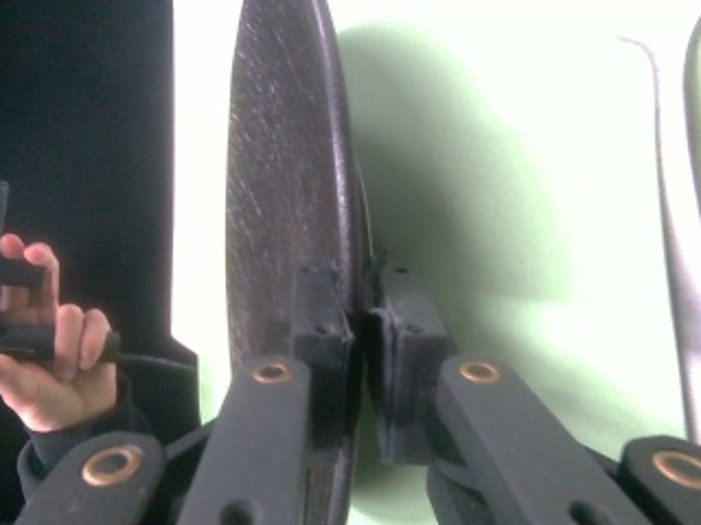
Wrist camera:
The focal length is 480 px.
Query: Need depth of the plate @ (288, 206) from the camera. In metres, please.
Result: About 0.171 metres
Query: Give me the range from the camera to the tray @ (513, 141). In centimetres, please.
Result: About 11.7 centimetres
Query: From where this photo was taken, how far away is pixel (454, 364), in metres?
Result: About 0.071 metres
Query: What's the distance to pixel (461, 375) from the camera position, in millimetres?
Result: About 69 millimetres
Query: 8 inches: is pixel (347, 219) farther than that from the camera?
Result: No
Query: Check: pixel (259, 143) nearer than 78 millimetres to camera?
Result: No
